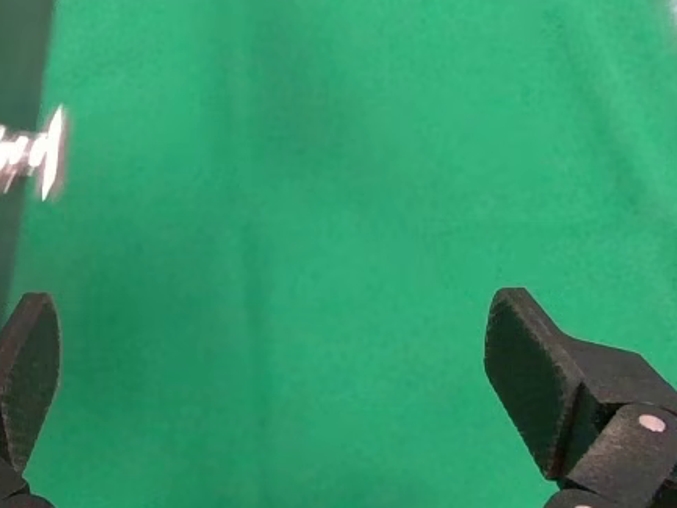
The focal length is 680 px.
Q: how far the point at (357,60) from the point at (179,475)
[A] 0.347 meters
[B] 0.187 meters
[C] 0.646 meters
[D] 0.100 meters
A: A
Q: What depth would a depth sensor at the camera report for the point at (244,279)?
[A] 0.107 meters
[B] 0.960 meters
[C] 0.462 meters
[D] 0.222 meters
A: C
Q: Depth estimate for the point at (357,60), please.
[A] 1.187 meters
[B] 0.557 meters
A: B
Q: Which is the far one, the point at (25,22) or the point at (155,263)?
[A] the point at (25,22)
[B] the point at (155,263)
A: A
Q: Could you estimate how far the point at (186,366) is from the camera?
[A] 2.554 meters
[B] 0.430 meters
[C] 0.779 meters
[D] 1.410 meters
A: B
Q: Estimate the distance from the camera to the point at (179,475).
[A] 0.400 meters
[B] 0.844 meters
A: A
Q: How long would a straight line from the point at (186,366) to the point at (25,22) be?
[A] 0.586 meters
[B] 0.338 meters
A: B
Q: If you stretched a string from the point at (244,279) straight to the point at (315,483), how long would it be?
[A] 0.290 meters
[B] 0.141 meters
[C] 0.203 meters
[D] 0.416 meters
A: B
